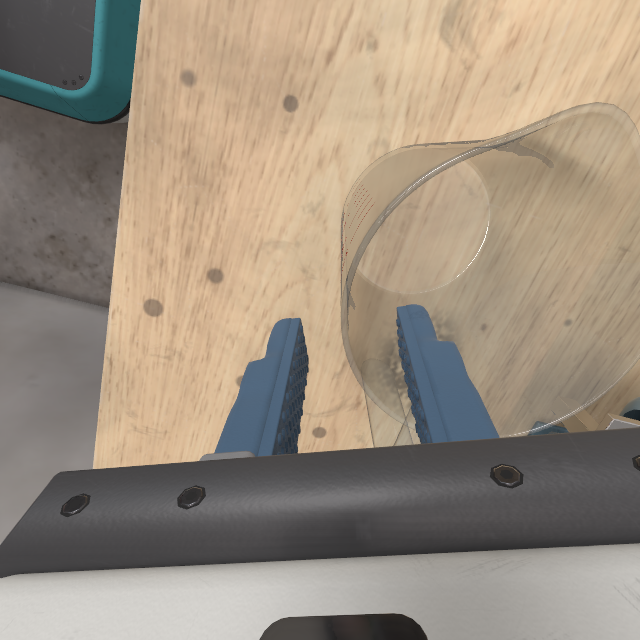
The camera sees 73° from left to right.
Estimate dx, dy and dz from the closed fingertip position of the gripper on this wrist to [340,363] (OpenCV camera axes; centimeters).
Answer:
(0.4, 2.8, 17.1)

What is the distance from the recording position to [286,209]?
28.3cm

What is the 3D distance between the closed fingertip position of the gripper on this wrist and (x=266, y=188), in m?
0.152

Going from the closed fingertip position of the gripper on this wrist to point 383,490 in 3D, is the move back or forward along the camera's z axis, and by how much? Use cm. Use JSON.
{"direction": "back", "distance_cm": 9.6}

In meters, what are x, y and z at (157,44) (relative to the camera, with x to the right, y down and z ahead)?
(-0.091, -0.155, 0.242)

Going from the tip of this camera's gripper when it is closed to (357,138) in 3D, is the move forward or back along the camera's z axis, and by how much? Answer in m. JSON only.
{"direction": "forward", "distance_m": 0.102}

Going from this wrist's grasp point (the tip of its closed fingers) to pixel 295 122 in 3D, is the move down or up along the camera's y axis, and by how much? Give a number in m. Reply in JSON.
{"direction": "up", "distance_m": 0.125}

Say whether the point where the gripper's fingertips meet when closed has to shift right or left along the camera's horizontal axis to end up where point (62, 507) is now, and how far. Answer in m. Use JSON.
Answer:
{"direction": "left", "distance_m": 0.056}

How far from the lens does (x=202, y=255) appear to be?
295 mm

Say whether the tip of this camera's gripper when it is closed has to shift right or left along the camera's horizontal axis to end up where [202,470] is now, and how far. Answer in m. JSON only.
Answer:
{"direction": "left", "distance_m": 0.033}

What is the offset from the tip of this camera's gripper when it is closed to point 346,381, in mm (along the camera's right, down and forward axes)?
(9, 43, 178)

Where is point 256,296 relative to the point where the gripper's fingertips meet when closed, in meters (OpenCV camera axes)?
(-0.057, -0.022, 0.145)

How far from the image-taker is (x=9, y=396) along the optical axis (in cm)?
87.1

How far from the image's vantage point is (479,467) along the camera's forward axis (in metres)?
0.068

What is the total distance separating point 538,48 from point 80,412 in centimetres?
95.6

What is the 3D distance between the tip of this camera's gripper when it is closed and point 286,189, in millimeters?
149

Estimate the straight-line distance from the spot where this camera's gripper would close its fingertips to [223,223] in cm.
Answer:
16.0

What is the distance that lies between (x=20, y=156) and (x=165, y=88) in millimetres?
1117

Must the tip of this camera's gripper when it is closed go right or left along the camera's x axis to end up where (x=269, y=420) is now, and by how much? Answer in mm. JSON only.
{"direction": "left", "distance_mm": 24}

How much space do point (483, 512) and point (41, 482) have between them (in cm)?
86.4
